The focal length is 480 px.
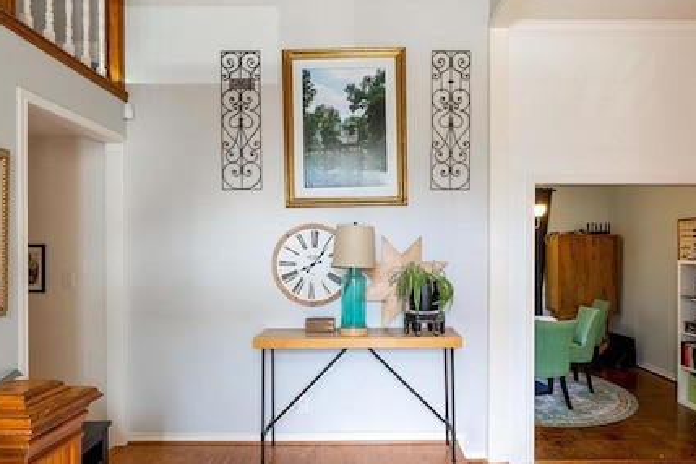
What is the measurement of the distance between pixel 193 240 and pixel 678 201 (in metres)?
5.67

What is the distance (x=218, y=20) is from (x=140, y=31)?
580 mm

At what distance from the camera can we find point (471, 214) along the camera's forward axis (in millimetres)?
3460

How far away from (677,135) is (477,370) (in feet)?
7.31

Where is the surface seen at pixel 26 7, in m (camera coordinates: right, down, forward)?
(-1.63, -1.13, 2.59)

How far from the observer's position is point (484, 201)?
3454mm

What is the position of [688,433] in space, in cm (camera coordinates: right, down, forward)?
(303, 179, 400)

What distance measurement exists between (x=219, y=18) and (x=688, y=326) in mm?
5596

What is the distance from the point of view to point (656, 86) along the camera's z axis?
346cm

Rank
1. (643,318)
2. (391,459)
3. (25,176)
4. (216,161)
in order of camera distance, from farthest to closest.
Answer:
(643,318)
(216,161)
(391,459)
(25,176)

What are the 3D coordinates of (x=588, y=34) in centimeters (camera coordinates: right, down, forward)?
(173, -140, 348)

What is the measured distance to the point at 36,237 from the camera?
364 cm

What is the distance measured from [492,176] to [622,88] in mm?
1149

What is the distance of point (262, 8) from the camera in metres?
3.65

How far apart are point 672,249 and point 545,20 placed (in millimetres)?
4007

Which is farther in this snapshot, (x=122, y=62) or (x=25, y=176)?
(x=122, y=62)

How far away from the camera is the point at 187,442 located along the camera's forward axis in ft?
11.3

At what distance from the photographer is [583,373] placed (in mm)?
6094

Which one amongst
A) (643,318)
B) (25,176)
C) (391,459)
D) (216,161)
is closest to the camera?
(25,176)

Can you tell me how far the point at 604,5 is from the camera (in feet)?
10.7

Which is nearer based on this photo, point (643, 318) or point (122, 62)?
point (122, 62)

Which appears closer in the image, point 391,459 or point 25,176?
point 25,176

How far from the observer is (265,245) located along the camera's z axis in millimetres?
3539
